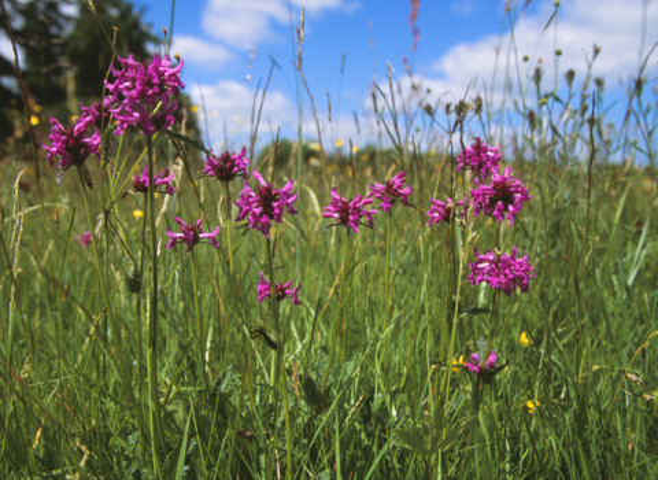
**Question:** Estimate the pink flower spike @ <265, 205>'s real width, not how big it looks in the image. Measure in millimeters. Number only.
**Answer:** 36

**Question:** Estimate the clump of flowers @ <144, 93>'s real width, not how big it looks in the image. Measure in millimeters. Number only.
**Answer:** 35

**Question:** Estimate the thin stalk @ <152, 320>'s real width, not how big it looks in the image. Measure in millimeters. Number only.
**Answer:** 3

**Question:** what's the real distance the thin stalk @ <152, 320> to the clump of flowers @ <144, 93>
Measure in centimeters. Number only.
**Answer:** 11.1

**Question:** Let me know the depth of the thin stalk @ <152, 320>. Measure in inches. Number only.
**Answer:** 11.2

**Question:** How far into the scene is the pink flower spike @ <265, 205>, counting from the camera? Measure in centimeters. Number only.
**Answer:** 31.0

